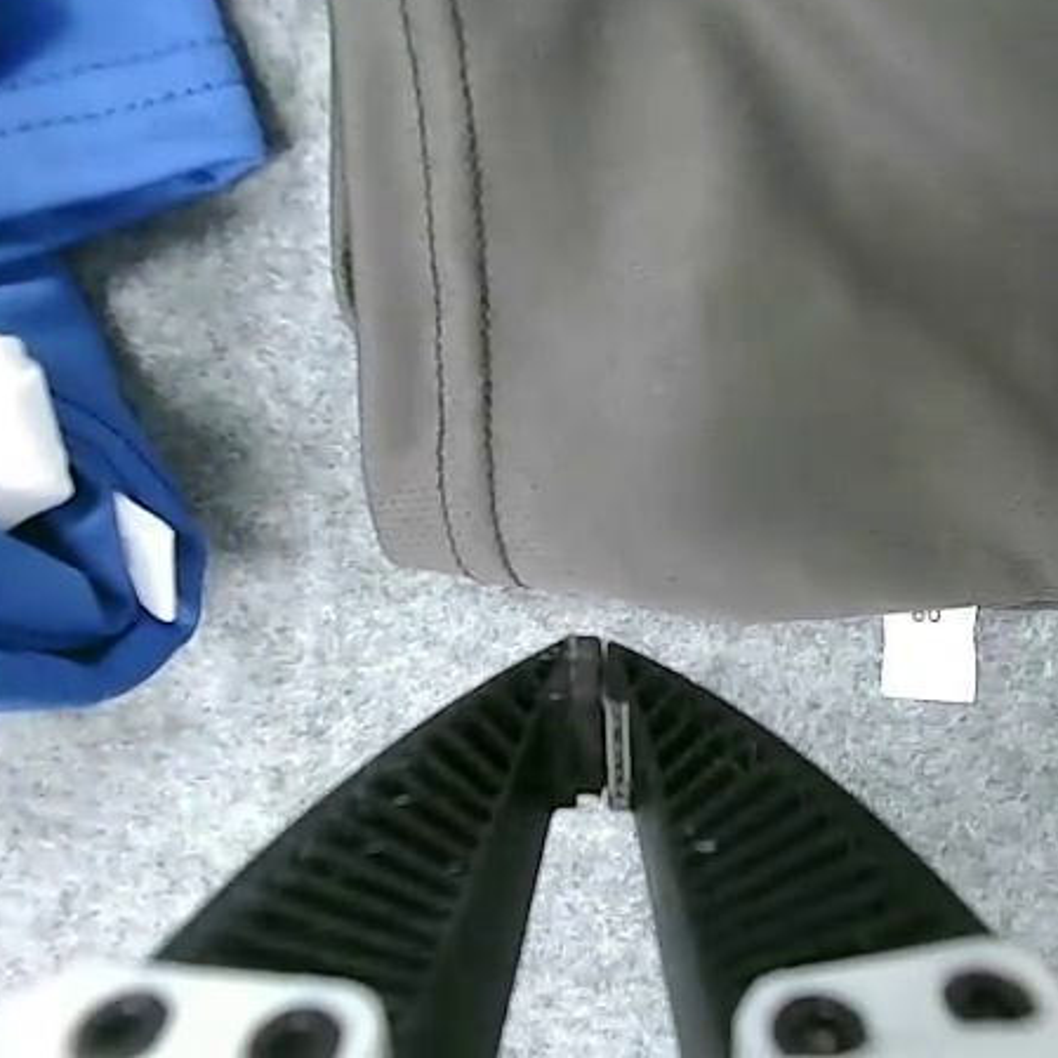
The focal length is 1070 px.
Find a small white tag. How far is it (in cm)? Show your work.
Pixel: (931, 653)
Edges: (882, 655), (976, 655)
Span in pixels = 976 - 882 = 94 px
Real span: about 1.6 cm
Depth = focal length * real span / span in pixels = 1070 * 1.6 / 94 = 18.2 cm
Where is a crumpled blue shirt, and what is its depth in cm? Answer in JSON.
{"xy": [48, 67], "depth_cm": 14.3}
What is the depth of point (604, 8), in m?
0.151
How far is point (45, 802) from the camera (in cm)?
19.5
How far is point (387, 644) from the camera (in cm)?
18.3
